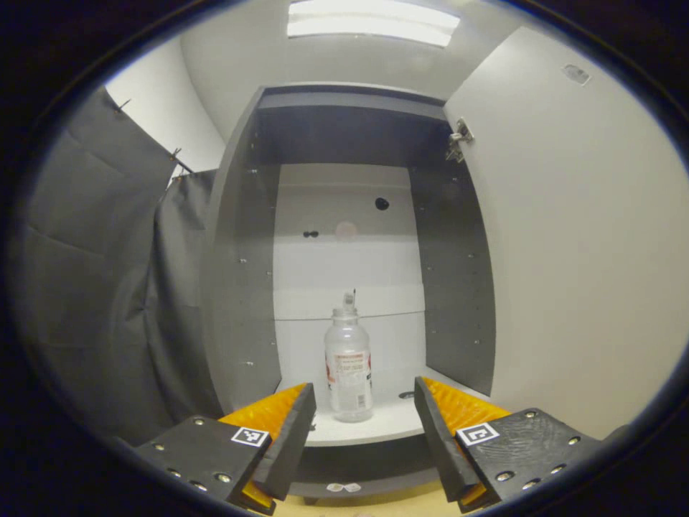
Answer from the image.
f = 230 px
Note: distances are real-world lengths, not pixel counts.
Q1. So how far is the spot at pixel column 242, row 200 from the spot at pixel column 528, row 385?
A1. roughly 0.497 m

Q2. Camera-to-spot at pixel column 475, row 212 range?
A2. Somewhere near 0.318 m.

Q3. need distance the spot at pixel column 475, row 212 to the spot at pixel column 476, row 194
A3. That's roughly 0.032 m.

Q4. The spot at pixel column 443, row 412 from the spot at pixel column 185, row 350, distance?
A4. The distance is about 0.995 m.

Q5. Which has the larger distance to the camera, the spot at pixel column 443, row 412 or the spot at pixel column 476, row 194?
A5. The spot at pixel column 476, row 194, by depth.

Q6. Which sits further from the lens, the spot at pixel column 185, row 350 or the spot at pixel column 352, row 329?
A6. My answer is the spot at pixel column 185, row 350.

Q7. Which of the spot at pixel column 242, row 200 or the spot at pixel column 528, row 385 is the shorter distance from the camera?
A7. The spot at pixel column 528, row 385 is nearer the lens.

